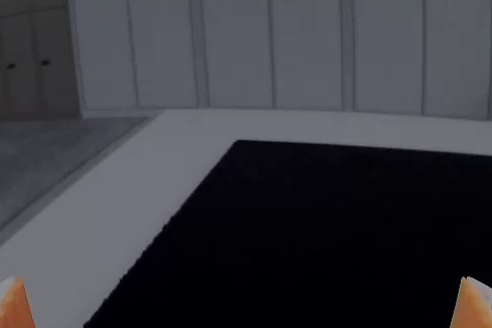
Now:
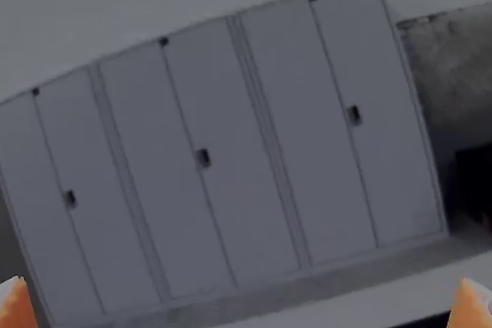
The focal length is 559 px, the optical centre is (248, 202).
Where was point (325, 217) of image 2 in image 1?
[379, 65]
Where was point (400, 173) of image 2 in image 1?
[463, 48]
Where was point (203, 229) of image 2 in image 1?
[257, 42]
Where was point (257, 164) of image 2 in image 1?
out of view
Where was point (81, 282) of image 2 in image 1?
[122, 66]
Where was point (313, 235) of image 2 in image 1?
[363, 78]
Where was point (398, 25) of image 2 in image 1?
out of view
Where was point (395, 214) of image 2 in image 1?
[448, 85]
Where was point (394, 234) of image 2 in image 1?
[441, 104]
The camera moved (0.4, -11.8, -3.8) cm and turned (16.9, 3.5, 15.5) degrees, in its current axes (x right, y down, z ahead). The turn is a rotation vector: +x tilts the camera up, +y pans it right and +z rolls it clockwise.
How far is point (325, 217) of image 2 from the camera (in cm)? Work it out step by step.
In image 1: (379, 65)
Lens distortion: too large to triangulate
Estimated depth ≈ 354.1 cm
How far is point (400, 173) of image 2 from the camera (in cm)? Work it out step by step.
In image 1: (463, 48)
Lens distortion: too large to triangulate
Estimated depth ≈ 342.7 cm
